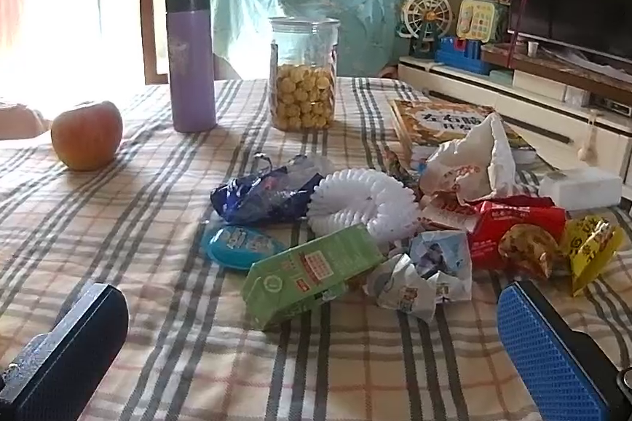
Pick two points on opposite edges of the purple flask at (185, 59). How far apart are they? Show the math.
Actual size ≈ 6.2 cm
Edges: (168, 61), (214, 58)
Apparent size = √((214 − 168)² + (61 − 58)²) = 46 px
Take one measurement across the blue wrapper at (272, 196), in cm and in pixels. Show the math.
Actual size ≈ 4.7 cm
Edges: (262, 168), (281, 222)
Apparent size = √((281 − 262)² + (222 − 168)²) = 57 px
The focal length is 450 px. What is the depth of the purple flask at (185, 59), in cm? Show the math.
Distance = focal length × actual size / apparent size = 450 × 6.2 / 46 = 60.7 cm
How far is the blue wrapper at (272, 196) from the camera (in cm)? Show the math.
Distance = focal length × actual size / apparent size = 450 × 4.7 / 57 = 37.1 cm
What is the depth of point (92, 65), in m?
3.430
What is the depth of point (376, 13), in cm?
203.7
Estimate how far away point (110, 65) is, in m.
3.380
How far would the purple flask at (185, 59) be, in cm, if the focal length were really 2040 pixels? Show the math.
Distance = focal length × actual size / apparent size = 2040 × 6.2 / 46 = 275.0 cm
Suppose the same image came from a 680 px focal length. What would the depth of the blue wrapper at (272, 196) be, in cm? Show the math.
Distance = focal length × actual size / apparent size = 680 × 4.7 / 57 = 56.1 cm
